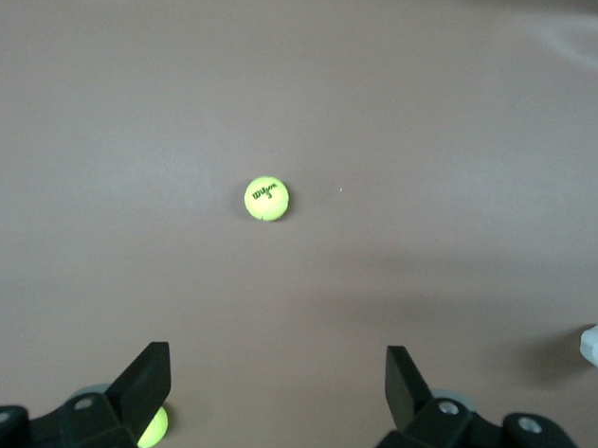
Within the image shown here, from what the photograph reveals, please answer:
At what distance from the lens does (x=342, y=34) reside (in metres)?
0.60

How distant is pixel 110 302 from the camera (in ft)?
2.02

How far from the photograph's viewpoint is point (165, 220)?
0.61m

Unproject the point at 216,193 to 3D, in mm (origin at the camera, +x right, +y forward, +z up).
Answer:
(-137, 613, 50)

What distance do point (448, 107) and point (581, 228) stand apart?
311 millimetres

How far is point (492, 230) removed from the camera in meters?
0.62

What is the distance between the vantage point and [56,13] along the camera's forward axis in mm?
599

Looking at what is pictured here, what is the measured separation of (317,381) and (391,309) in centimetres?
17.7

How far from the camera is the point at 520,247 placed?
0.62 meters

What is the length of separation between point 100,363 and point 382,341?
48.2cm

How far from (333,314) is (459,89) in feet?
1.42

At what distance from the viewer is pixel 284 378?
625 mm

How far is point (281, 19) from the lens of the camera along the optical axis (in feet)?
1.98

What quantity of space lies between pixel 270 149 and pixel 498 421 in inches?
24.22

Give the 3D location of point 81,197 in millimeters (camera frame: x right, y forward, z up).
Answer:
(-361, 610, 44)

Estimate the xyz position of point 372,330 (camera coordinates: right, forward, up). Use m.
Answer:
(0.126, 0.624, -0.181)

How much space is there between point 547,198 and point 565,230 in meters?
0.06

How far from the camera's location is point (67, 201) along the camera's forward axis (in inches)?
24.01
